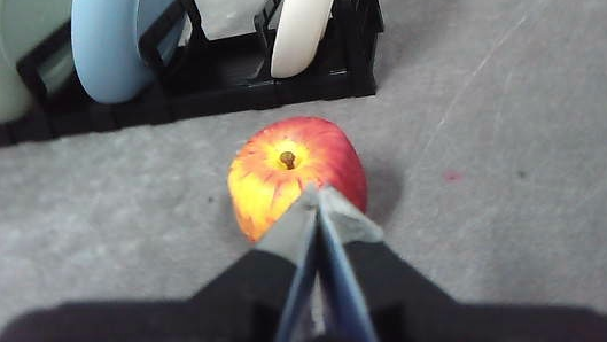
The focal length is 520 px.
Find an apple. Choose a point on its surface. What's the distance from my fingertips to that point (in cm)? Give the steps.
Where the fingertips would meet: at (318, 201), depth ~ 13.4 cm
Apple: at (288, 173), depth ~ 24.9 cm
Ahead = object depth - fingertip depth = 24.9 - 13.4 = 11.5 cm
Right of the fingertips ~ -1.5 cm
Down from the fingertips ~ 0.9 cm
Straight-line distance = sqrt(ahead**2 + right**2 + down**2) = sqrt(11.5**2 + (-1.5)**2 + 0.9**2) = 11.6 cm
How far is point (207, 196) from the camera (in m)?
0.35
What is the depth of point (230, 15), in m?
0.63
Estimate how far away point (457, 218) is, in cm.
27.6
